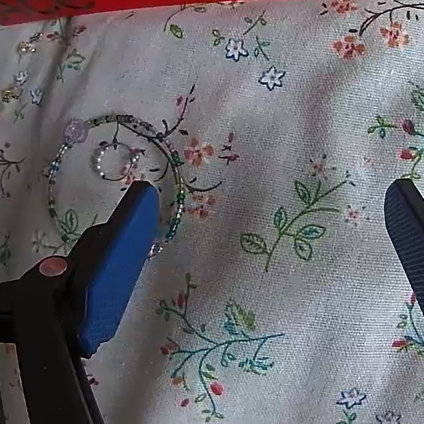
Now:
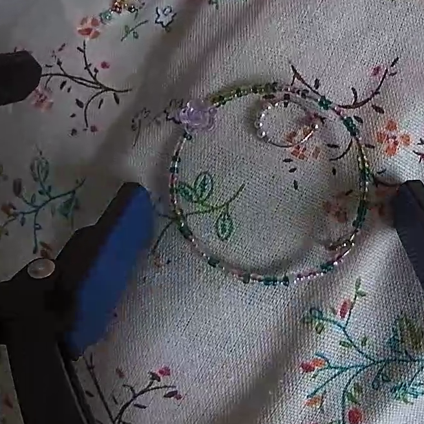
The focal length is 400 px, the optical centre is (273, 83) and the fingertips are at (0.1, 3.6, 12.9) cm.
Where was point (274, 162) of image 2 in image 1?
[114, 192]
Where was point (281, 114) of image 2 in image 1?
[112, 155]
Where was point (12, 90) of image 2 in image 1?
out of view
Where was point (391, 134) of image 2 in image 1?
[195, 149]
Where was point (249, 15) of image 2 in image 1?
[82, 82]
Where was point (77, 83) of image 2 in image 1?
out of view
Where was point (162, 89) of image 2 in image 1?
[40, 154]
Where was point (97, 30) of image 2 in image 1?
out of view
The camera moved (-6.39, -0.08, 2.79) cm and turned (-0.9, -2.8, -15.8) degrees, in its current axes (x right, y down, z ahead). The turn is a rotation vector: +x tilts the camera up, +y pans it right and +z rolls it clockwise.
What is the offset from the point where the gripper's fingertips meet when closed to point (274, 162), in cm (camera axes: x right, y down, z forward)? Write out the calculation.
Match in image 1: (114, 192)
Lens distortion: too large to triangulate
Depth ~ 11.8 cm
Right of the camera = (x - centre x) * depth / focal length = (274 - 273) * 11.8 / 400 = 0.0 cm
Down from the camera = (y - centre y) * depth / focal length = (162 - 83) * 11.8 / 400 = 2.3 cm
Offset = (right, down, depth) - fingertips = (0.0, 2.3, 11.8) - (0.1, 3.6, 12.9) = (-0.1, -1.3, -1.1) cm
Between the fingers? maybe
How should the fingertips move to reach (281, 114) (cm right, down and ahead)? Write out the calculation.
Match in image 1: (112, 155)
Lens distortion: too large to triangulate
Depth ~ 12.3 cm
Right of the camera = (x - centre x) * depth / focal length = (281 - 273) * 12.3 / 400 = 0.2 cm
Down from the camera = (y - centre y) * depth / focal length = (114 - 83) * 12.3 / 400 = 1.0 cm
Offset = (right, down, depth) - fingertips = (0.2, 1.0, 12.3) - (0.1, 3.6, 12.9) = (0.1, -2.6, -0.6) cm
Between the fingers? no
